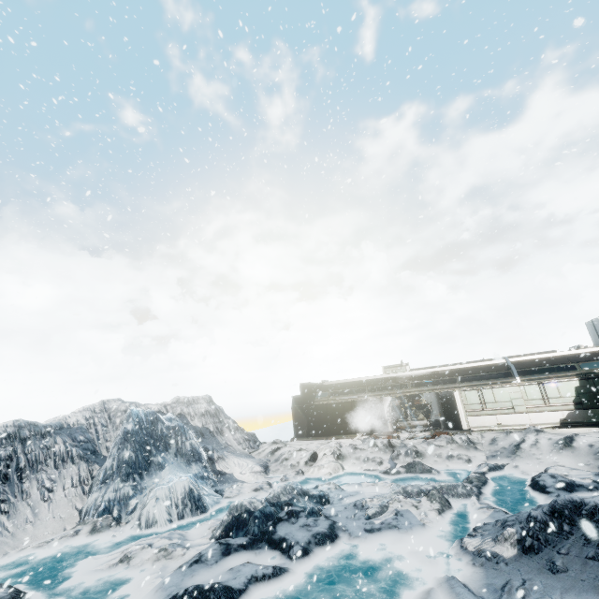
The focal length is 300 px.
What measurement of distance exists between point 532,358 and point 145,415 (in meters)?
28.6

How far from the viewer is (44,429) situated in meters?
17.9

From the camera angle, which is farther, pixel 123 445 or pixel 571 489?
pixel 123 445

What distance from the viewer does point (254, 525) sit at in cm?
1084

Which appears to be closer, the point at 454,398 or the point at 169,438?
the point at 169,438

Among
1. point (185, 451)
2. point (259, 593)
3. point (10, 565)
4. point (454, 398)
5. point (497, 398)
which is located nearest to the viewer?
point (259, 593)

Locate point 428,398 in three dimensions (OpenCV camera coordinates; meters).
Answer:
(9.60, 7.37, 22.34)

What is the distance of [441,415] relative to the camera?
22125 mm

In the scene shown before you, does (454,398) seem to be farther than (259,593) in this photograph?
Yes

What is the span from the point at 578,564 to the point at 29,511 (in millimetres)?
21004

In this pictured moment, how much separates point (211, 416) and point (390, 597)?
2007 cm

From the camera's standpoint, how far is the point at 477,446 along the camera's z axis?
18484 mm

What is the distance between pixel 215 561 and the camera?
9.59 meters

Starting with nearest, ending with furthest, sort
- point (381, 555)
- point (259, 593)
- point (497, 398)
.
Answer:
point (259, 593), point (381, 555), point (497, 398)

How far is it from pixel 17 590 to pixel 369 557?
1061cm

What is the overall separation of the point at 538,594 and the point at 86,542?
1582 centimetres

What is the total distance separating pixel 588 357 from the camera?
20719 mm

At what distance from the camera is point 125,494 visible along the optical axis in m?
15.3

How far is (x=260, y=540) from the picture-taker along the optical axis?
33.9 feet

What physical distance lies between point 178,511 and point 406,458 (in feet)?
42.6

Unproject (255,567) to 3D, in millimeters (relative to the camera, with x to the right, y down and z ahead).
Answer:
(-1317, 7946, 8875)

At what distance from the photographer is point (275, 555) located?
31.7ft

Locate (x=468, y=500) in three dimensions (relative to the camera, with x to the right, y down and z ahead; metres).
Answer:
(6.88, 8.17, 12.20)
